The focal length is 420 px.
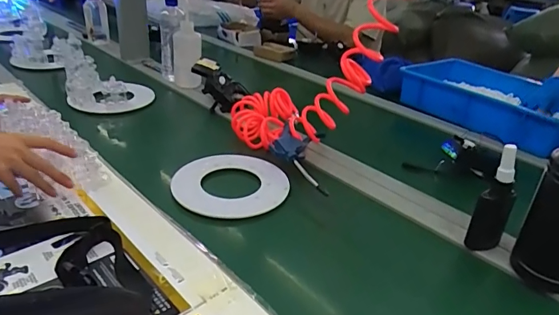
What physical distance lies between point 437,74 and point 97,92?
862mm

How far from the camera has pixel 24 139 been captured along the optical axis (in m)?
0.578

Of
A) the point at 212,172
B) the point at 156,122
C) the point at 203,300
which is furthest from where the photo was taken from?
the point at 156,122

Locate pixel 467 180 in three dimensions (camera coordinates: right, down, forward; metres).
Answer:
(0.360, 0.043, 0.813)

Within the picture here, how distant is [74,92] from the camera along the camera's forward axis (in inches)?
39.95

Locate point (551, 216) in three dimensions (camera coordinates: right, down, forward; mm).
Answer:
(342, 74, 534)

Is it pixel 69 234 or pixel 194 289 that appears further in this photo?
pixel 69 234

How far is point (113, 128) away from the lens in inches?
38.73

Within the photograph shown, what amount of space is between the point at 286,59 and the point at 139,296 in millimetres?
1030

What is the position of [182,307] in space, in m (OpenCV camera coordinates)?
(-0.109, 0.170, 0.481)

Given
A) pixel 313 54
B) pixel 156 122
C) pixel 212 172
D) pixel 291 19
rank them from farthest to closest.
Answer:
pixel 291 19 → pixel 313 54 → pixel 156 122 → pixel 212 172

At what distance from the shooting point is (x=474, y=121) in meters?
0.982

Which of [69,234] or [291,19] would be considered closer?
[69,234]

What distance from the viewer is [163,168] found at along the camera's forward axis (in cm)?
105.0

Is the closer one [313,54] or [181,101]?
[181,101]

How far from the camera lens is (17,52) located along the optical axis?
55.52 inches

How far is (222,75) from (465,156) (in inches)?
21.80

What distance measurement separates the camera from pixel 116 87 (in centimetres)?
95.2

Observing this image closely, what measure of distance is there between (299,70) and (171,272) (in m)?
0.995

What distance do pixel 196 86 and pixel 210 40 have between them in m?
0.439

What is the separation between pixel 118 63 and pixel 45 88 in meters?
0.288

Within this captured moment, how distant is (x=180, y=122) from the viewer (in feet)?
3.263

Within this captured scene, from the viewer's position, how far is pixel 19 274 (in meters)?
0.515
